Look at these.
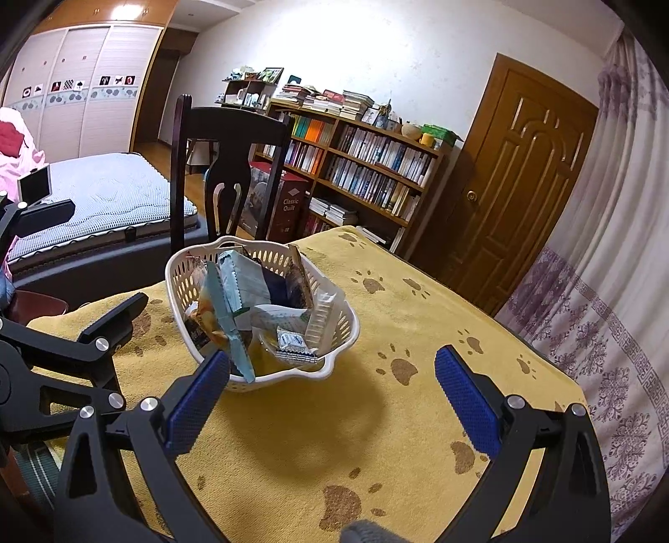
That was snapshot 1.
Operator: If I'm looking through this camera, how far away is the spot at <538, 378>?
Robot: 37.6 cm
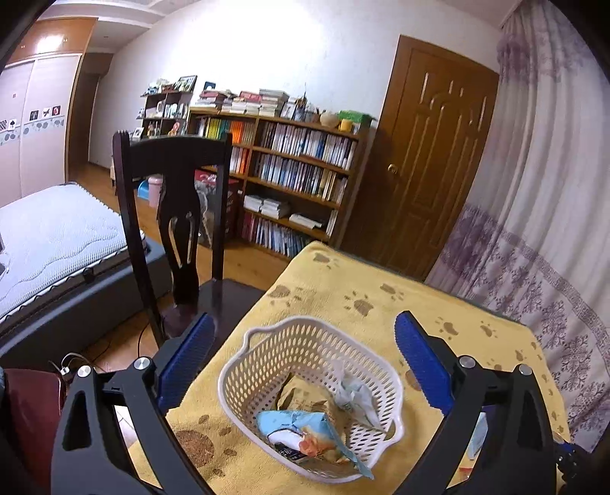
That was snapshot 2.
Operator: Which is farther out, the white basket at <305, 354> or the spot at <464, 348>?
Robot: The spot at <464, 348>
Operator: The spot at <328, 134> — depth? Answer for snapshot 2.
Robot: 153.4 cm
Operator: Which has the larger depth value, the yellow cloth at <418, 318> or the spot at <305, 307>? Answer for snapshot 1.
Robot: The yellow cloth at <418, 318>
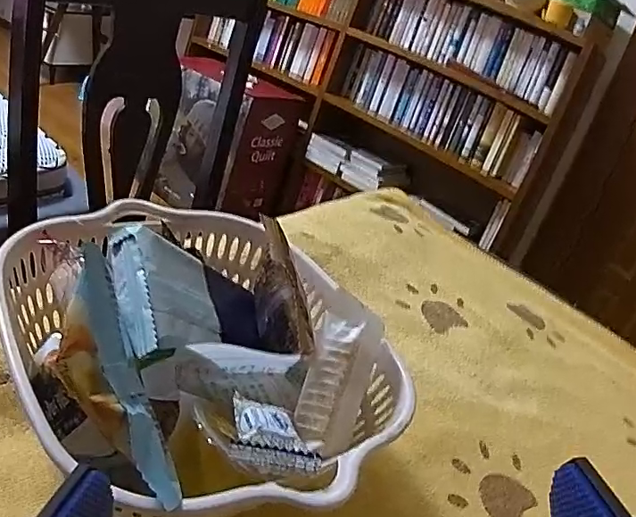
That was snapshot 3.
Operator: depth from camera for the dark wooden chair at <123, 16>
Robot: 66.1 cm
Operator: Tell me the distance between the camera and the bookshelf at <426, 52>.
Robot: 174.3 cm
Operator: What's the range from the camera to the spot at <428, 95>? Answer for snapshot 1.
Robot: 144.1 cm
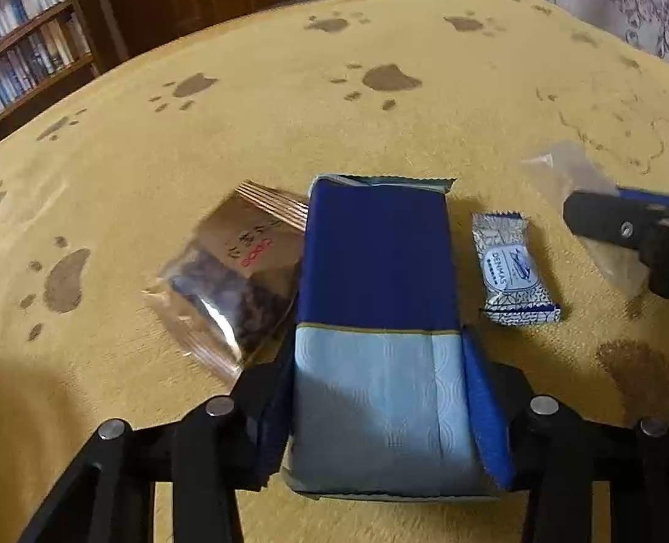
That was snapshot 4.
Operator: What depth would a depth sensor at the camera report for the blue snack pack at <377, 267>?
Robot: 12.0 cm
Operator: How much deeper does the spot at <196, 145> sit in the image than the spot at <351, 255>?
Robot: 10.3 cm
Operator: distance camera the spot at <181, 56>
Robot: 32.5 cm
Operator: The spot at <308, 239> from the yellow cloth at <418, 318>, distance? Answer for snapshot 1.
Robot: 25.5 cm
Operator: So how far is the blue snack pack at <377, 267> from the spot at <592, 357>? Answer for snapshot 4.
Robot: 9.1 cm
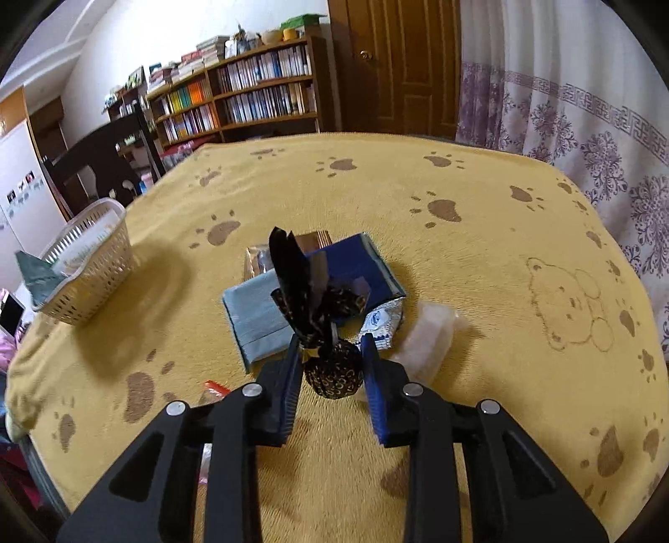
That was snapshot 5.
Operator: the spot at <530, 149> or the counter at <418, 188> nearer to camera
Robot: The counter at <418, 188>
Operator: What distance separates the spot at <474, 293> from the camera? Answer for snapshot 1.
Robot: 165.8 cm
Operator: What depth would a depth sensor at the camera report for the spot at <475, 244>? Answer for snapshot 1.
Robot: 158.0 cm
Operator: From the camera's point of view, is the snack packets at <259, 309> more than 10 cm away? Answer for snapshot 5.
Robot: Yes
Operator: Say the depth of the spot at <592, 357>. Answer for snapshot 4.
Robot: 11.8 cm
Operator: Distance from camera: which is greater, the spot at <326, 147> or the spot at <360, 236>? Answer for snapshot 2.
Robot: The spot at <360, 236>
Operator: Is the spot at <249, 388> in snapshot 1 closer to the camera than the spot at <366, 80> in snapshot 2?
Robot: Yes
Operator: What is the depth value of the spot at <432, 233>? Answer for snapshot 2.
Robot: 164.4 cm
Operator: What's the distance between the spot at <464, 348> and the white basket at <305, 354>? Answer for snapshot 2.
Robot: 35.7 cm
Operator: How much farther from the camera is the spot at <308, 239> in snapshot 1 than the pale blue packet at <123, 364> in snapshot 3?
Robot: 34.2 cm
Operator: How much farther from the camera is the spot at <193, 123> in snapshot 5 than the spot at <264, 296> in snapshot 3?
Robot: 139.7 cm
